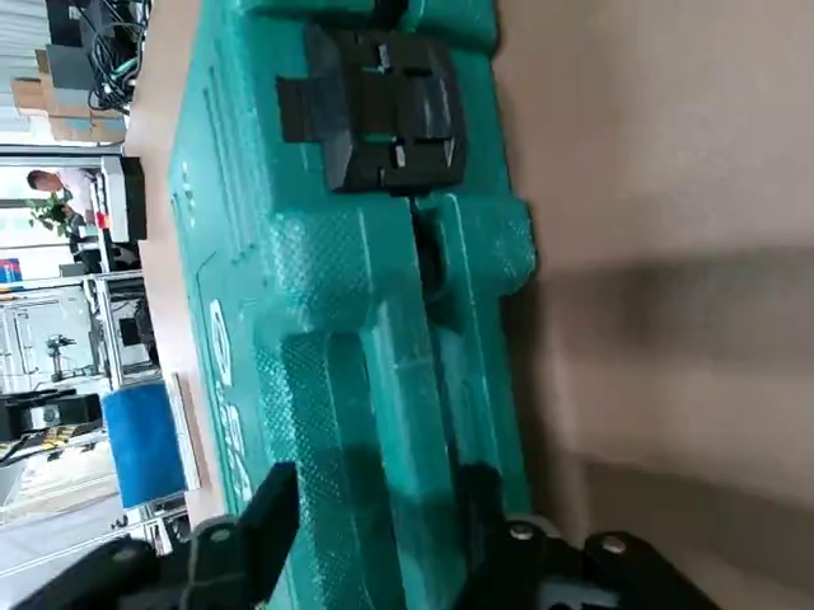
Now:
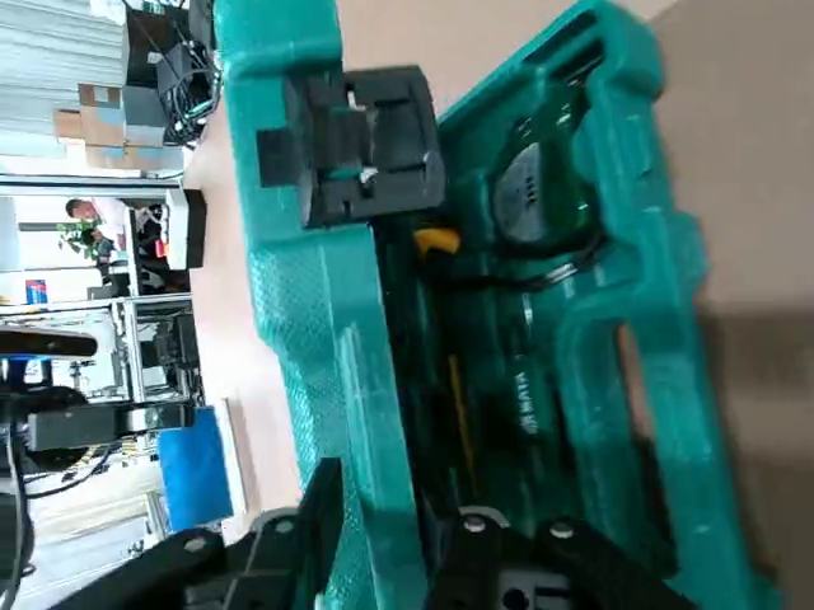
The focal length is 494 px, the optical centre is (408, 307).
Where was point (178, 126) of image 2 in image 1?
[107, 89]
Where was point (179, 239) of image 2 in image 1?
[120, 210]
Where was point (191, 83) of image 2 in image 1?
[114, 38]
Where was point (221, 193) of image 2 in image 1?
[157, 162]
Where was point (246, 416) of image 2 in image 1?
[191, 390]
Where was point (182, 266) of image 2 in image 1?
[125, 238]
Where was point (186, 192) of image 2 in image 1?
[122, 160]
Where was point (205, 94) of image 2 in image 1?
[133, 51]
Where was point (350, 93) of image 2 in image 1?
moved
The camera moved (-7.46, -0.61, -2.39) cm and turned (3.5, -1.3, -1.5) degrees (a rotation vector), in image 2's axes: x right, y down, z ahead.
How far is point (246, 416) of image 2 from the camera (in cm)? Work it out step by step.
Same point in image 1: (191, 390)
Lens distortion: small
With the camera's turn undone = (191, 390) rotated by (-3.5, 1.3, 1.5) degrees = (199, 415)
Disparity in x = 199 − 246 = -47 px
Pixels from centre = 199 − 408 = -209 px
Depth = (focal length × move right − pixels from centre × move ahead) ÷ disparity = (494 × (-7.46) − (-209) × (-2.39)) ÷ (-47) = (-3685.24 − 499.51) ÷ (-47) = -4184.75 ÷ (-47) = 89.0 cm
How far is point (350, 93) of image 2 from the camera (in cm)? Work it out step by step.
Same point in image 1: it moved, so can't triangulate
Depth by eye ≈ 14.1 cm
